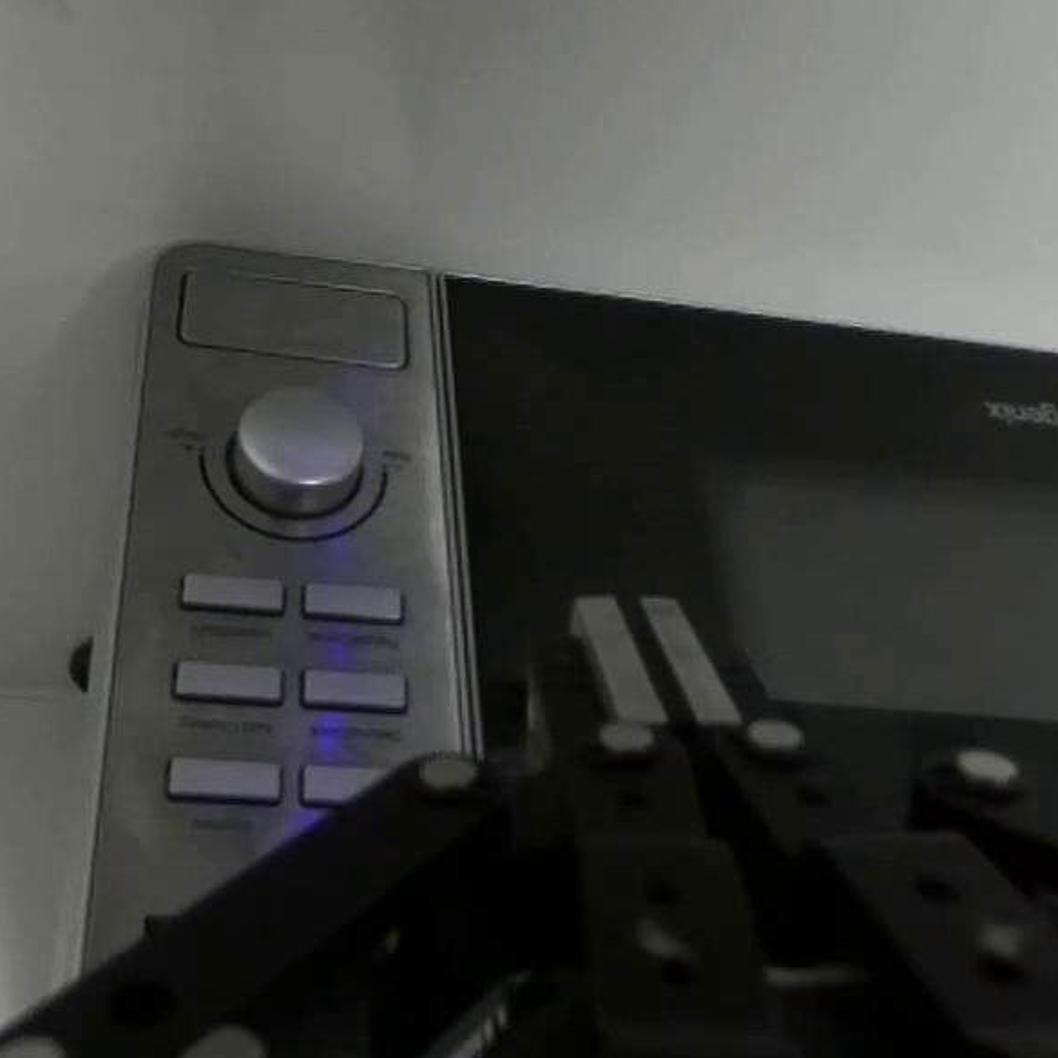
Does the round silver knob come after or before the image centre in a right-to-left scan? after
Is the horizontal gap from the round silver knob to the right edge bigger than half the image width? yes
